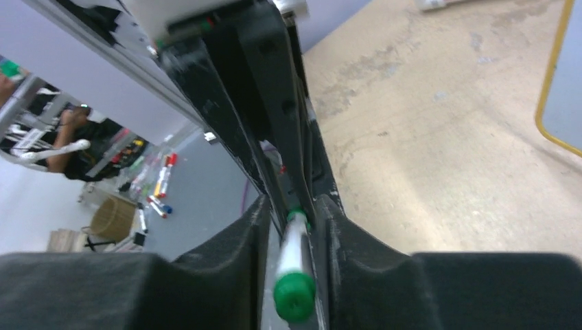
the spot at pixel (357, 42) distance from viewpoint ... 58 cm
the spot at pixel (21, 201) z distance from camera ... 222 cm
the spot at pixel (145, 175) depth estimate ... 85 cm
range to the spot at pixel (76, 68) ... 79 cm
